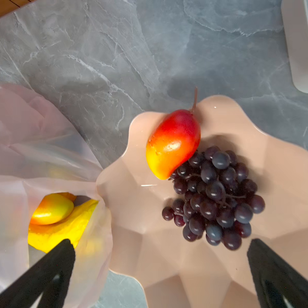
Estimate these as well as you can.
Is the mango at (173, 144) at a distance of less than 2.1 inches from the tips of the gripper fingers? Answer yes or no.
no

